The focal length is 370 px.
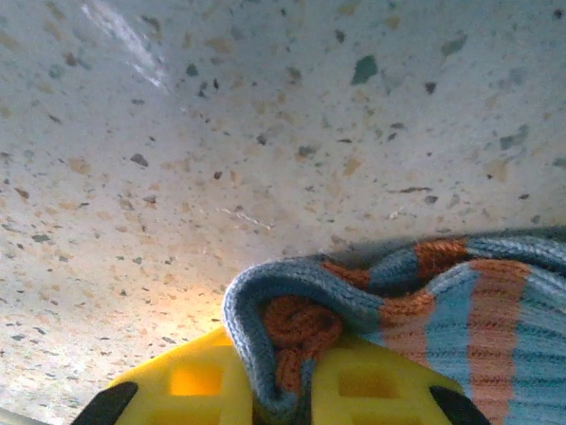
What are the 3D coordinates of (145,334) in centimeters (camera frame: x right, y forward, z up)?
(-4.0, 10.7, -3.5)

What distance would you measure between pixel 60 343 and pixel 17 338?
0.042ft

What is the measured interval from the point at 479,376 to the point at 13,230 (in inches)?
4.56

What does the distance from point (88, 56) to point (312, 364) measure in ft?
0.211

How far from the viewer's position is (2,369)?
0.128m

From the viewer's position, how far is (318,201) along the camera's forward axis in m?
0.069

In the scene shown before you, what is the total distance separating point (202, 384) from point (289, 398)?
0.017 m

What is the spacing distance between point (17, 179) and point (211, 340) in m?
0.050

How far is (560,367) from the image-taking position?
9.0 cm

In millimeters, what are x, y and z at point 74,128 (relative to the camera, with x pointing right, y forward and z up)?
(-35, 60, 14)

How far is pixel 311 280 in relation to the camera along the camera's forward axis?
7.6cm

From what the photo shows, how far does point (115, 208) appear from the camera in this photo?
7.2 centimetres

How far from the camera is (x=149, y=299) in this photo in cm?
9.4

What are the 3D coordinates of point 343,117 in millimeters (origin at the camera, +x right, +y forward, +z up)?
(9, 57, 15)

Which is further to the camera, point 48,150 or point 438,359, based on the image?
point 438,359

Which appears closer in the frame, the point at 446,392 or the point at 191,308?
the point at 446,392

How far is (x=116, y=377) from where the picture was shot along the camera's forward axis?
0.422ft

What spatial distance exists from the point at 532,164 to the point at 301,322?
0.051m

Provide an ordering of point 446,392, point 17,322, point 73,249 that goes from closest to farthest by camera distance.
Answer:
1. point 446,392
2. point 73,249
3. point 17,322

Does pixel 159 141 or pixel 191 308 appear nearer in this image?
pixel 159 141

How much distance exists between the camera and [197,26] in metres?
0.048

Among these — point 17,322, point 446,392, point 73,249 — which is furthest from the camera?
point 17,322

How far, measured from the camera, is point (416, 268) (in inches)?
3.01
